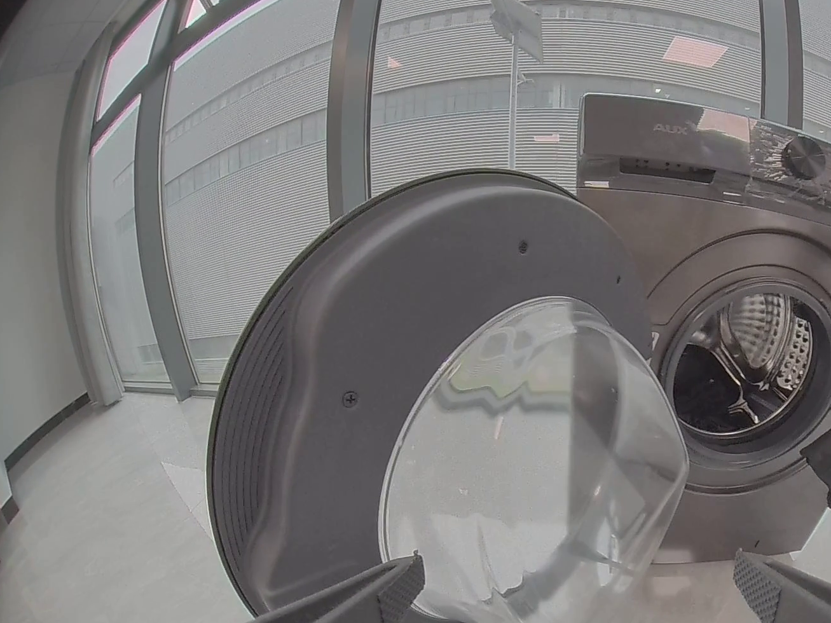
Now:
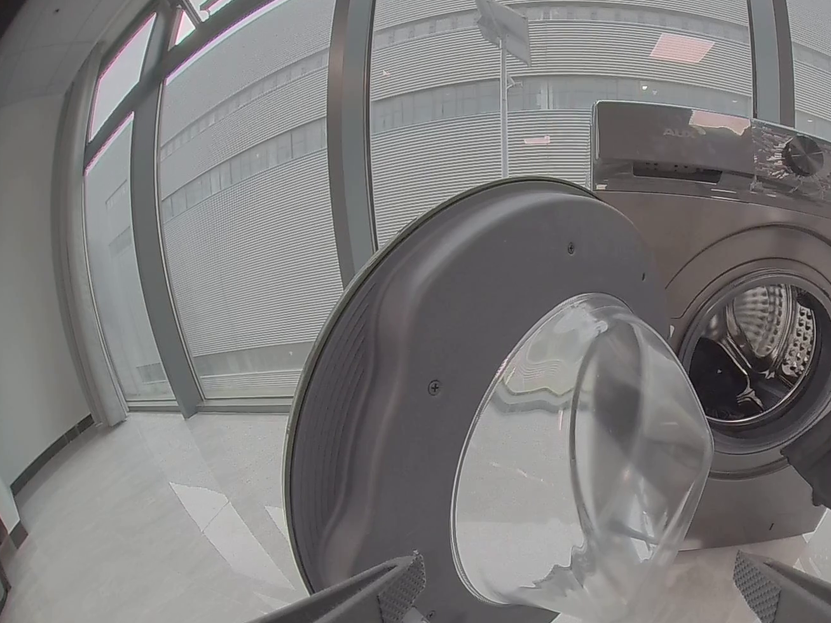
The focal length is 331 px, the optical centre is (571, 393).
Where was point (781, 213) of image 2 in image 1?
[778, 219]
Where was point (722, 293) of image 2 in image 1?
[713, 299]
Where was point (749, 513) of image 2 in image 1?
[734, 530]
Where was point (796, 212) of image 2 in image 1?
[794, 217]
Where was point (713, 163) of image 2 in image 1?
[706, 161]
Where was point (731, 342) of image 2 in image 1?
[725, 351]
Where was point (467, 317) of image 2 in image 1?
[389, 322]
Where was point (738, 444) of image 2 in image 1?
[726, 458]
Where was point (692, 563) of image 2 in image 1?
[672, 577]
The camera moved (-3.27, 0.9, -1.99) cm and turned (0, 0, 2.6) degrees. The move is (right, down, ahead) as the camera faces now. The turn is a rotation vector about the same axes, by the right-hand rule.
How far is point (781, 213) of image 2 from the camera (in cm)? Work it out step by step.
In image 1: (778, 219)
Lens distortion: too large to triangulate
Estimated depth ≈ 38.5 cm
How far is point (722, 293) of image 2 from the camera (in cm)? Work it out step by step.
In image 1: (713, 299)
Lens distortion: too large to triangulate
Estimated depth ≈ 44.6 cm
